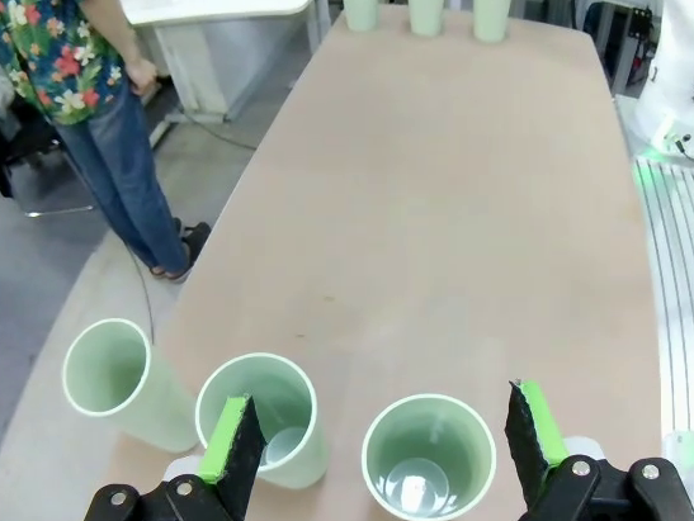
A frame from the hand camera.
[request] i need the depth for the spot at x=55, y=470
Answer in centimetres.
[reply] 130.0 centimetres.
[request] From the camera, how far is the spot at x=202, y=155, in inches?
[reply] 86.3 inches.
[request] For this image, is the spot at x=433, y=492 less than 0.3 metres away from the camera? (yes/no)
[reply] No.
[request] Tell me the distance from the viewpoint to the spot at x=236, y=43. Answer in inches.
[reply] 87.9 inches.
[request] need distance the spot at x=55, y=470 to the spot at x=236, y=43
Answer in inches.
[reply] 86.1 inches.
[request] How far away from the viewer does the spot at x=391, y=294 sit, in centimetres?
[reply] 54.2 centimetres.
